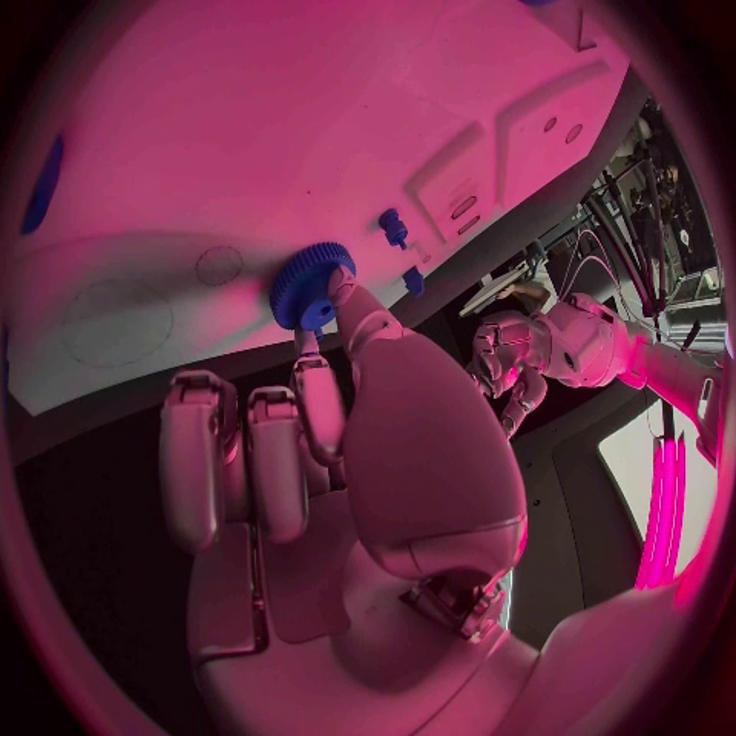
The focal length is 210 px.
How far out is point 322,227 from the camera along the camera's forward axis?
4.06 inches

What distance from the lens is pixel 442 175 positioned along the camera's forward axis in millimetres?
95

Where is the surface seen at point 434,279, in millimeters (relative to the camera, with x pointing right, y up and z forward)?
(116, 115, 308)

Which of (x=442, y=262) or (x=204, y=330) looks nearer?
(x=204, y=330)

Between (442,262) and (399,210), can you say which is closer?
(399,210)

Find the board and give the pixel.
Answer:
(230,140)

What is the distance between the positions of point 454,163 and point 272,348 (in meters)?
0.209

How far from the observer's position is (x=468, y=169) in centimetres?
9.7

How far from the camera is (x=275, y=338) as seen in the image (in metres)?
0.187

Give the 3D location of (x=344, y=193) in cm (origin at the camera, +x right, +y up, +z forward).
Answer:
(-0.9, 7.1, 8.9)

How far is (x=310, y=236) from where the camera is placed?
0.104 meters

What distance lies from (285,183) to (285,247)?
35 mm

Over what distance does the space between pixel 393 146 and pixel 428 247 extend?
129mm

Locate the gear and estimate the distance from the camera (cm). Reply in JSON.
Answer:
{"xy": [313, 287], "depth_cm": 11.9}

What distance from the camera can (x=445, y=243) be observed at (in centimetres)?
19.8

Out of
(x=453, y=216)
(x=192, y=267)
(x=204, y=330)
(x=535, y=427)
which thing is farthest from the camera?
(x=535, y=427)

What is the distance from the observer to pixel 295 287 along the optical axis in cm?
11.6

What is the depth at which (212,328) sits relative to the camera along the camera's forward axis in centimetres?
11.7

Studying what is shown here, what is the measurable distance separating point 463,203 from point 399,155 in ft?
0.258
